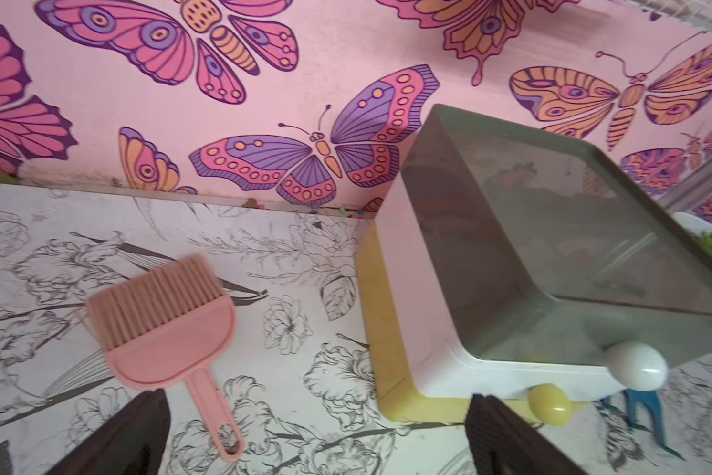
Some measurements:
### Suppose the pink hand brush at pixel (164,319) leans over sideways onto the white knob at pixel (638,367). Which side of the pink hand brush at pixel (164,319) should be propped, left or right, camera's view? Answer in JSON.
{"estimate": "right"}

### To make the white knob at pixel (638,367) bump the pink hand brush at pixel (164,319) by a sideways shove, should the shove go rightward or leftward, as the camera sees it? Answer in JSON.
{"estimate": "leftward"}

